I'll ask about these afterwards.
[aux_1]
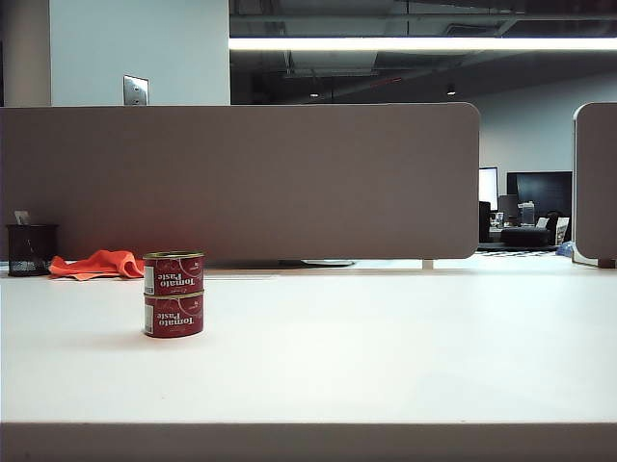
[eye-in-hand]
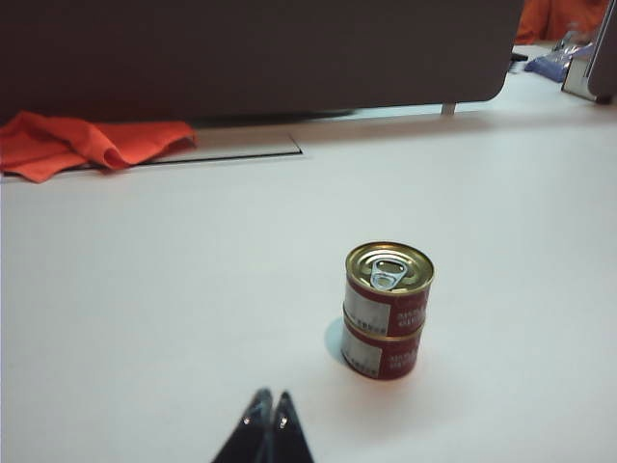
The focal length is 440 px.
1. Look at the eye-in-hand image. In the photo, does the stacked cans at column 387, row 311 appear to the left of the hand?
Nope
